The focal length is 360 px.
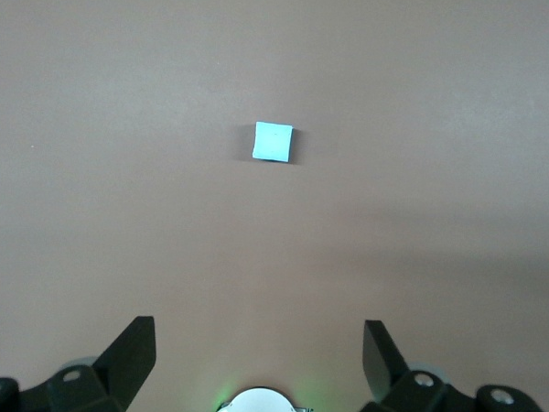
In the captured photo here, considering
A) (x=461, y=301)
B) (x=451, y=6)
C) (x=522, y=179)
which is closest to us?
(x=451, y=6)

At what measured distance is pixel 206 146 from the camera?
0.656 m

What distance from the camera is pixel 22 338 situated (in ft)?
2.438

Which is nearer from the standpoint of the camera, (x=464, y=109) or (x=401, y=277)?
(x=464, y=109)

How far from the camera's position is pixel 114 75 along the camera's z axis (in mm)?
642

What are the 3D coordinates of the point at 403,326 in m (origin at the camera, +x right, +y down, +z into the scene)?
(0.255, 0.239, 0.695)

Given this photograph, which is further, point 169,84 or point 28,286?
point 28,286

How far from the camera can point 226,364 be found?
2.395 ft

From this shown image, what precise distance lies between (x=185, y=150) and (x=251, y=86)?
6.60 inches

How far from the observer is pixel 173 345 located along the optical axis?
0.729 metres

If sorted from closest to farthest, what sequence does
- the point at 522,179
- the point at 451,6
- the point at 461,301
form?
the point at 451,6 < the point at 522,179 < the point at 461,301

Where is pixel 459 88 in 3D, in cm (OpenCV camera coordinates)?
(32.7, -20.7, 61.4)

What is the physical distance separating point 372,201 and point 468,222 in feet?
0.609

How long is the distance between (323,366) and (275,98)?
536 millimetres

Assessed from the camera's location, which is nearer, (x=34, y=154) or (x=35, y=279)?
(x=34, y=154)

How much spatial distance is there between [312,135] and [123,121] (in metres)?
0.347

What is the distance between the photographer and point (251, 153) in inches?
25.73

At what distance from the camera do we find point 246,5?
0.610 metres

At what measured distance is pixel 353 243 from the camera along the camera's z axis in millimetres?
672

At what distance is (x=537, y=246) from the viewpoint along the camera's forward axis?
0.655m

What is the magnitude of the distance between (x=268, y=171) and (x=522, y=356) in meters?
0.625

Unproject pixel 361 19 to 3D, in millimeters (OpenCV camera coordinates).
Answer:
(150, -321, 604)

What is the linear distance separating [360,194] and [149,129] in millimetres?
406
